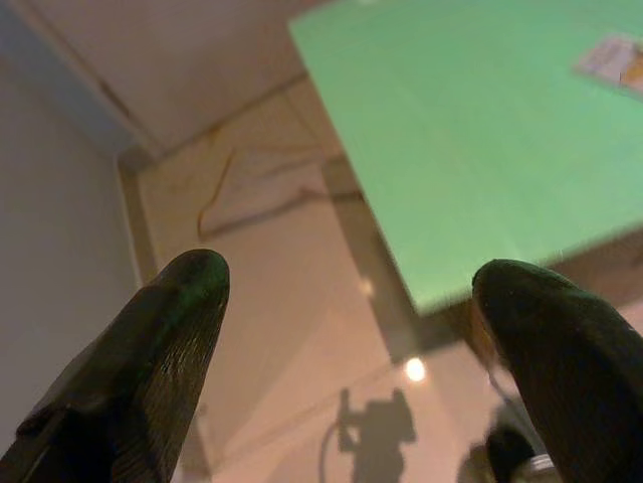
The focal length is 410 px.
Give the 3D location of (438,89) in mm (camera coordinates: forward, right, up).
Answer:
(386, 108, 146)

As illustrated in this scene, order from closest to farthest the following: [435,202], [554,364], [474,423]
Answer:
1. [554,364]
2. [435,202]
3. [474,423]

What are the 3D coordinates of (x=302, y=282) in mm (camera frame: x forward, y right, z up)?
(895, -48, -89)

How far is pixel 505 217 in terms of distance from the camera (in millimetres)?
298

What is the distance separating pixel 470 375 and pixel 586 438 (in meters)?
0.718

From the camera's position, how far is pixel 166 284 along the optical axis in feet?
0.258

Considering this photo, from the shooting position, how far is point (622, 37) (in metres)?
0.338

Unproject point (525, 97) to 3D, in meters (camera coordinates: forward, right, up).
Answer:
(0.344, 0.171, 0.123)

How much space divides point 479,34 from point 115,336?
0.446m

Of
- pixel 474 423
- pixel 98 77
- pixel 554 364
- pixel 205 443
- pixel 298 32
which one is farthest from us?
pixel 98 77

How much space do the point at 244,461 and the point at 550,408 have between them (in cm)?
83.7

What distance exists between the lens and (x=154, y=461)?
6.4 centimetres

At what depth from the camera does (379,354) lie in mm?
788

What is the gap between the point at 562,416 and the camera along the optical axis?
0.069m

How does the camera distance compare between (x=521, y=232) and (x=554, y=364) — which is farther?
(x=521, y=232)

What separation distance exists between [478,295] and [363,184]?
10.67 inches

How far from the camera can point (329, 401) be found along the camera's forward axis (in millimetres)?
780

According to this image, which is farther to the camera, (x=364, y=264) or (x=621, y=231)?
(x=364, y=264)

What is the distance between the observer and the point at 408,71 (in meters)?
0.413

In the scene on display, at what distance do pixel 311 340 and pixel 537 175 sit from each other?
621mm

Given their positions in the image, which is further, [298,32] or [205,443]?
[205,443]

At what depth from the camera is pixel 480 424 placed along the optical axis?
679 mm

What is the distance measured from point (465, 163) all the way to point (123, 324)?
315 mm
